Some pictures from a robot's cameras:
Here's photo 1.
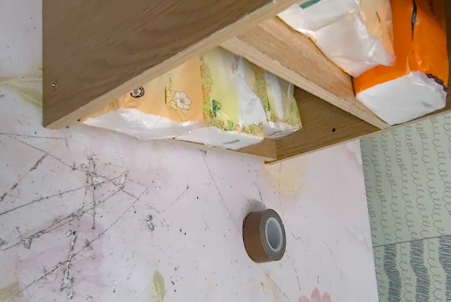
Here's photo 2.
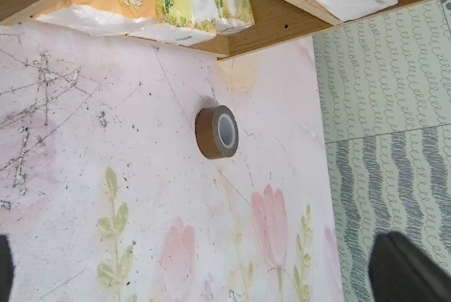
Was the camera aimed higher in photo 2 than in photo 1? no
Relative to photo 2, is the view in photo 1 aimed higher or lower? higher
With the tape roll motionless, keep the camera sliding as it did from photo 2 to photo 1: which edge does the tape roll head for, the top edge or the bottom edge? the bottom edge
